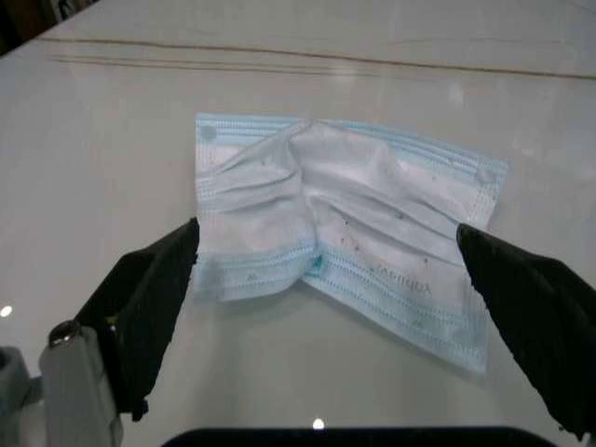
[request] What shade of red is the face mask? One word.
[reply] Blue
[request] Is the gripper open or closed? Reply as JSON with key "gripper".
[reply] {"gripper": "open"}
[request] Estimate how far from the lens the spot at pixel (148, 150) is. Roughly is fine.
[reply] ~20 cm.
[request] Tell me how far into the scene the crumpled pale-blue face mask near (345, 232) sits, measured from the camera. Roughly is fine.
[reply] ~14 cm.
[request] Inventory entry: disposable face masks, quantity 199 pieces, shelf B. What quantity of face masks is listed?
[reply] 199 pieces
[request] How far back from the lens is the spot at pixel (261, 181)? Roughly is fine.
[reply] ~15 cm.
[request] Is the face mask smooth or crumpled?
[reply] Crumpled, with creases
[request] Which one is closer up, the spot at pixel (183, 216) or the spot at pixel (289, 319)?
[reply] The spot at pixel (289, 319).
